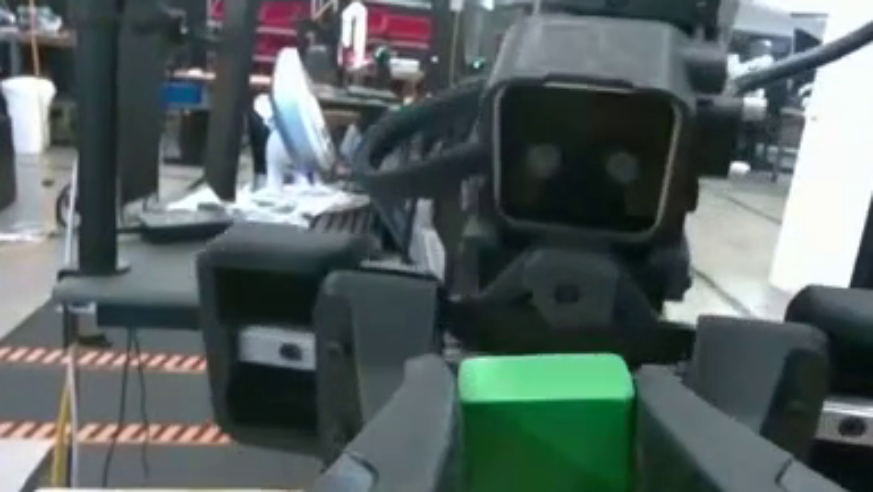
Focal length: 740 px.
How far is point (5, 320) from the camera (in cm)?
307.6
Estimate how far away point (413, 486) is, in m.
0.068
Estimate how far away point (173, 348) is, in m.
2.977
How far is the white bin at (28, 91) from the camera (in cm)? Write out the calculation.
True span: about 46.4 cm
Opposite edges: (27, 78), (27, 153)
Span in the image = 153 - 78 = 75 px
Depth = focal length * true span / span in the image = 740 * 46.4 / 75 = 457.8 cm
